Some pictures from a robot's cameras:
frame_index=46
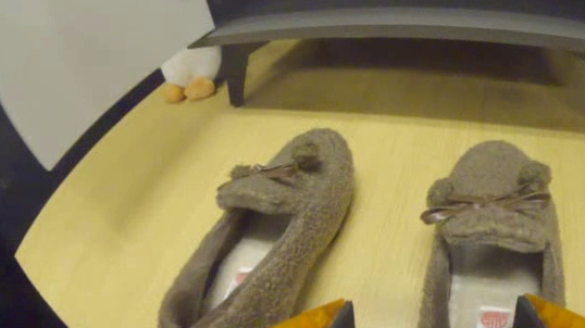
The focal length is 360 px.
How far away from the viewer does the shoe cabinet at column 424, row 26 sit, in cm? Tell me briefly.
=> 25.1cm or so.
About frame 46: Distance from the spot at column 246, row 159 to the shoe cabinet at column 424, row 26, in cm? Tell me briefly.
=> Straight line: 23.3cm.
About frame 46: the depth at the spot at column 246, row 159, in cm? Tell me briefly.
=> 37.8cm from the camera.
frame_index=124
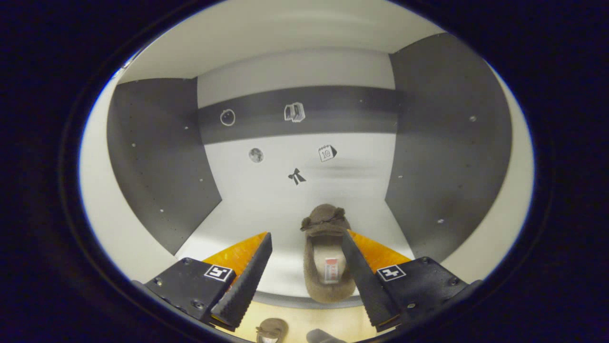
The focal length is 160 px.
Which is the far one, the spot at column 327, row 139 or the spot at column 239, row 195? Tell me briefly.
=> That's the spot at column 239, row 195.
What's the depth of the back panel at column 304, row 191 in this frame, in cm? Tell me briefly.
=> Approximately 40.1cm.
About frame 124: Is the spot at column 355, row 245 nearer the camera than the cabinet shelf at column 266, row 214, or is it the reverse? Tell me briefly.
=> The nearer one is the spot at column 355, row 245.
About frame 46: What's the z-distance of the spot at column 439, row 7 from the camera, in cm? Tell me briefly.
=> The spot at column 439, row 7 sits about 28.2cm away.
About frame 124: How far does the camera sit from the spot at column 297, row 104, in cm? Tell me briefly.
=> Depth: 30.5cm.
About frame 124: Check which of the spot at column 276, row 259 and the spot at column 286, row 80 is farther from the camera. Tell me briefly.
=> Farther: the spot at column 286, row 80
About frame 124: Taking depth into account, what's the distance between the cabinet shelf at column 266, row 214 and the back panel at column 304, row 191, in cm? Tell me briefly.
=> They're about 12.2cm apart.
